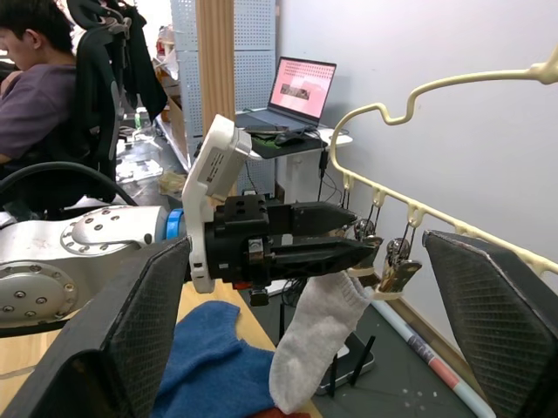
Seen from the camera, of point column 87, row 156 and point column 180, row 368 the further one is point column 87, row 156.
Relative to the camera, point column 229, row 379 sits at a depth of 15in.
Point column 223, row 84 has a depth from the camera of 27in.
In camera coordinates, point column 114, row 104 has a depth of 42in.
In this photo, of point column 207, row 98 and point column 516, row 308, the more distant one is point column 207, row 98.
